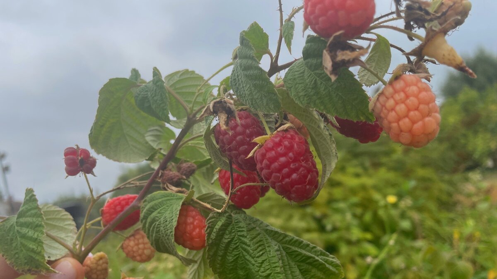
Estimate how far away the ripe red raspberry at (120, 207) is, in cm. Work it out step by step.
Opposite edges: (101, 212), (140, 212)
Physical size ≈ 2.1 cm
Size in pixels = 140 - 101 = 39 px
Focal length ≈ 300 px
Depth = focal length × physical size / size in pixels = 300 × 2.1 / 39 = 16.2 cm
